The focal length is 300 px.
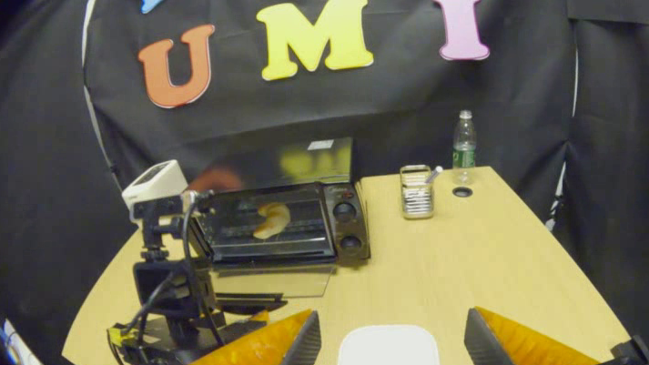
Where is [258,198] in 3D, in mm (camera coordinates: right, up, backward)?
(-117, -30, -496)

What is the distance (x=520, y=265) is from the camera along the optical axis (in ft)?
1.409

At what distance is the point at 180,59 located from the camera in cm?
82.8

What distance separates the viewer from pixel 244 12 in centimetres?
78.7

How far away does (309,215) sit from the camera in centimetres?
54.5

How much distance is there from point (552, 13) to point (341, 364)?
50.74 inches

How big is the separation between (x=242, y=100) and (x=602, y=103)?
1.198 meters

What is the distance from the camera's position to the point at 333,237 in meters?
0.529

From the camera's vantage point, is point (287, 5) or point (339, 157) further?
point (287, 5)

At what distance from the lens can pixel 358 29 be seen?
0.798 meters

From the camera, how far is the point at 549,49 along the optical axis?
0.683 meters

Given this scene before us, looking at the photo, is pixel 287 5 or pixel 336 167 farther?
pixel 287 5

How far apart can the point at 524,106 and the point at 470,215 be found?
558 mm

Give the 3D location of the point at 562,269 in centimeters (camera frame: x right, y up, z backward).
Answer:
(43.1, -18.1, -37.7)

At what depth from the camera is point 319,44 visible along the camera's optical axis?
2.729 feet

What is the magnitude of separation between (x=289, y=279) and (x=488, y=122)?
2.725ft

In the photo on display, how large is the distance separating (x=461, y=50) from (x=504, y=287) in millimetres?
792

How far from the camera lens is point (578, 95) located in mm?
687

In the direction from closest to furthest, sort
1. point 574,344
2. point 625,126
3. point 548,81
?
1. point 574,344
2. point 625,126
3. point 548,81

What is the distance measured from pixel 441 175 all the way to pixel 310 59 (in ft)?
1.923

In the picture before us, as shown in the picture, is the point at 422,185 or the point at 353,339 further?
the point at 422,185

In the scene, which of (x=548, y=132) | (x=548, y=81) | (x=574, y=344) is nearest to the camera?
(x=574, y=344)

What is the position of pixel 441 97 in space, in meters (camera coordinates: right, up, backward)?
(0.363, 0.318, -0.845)
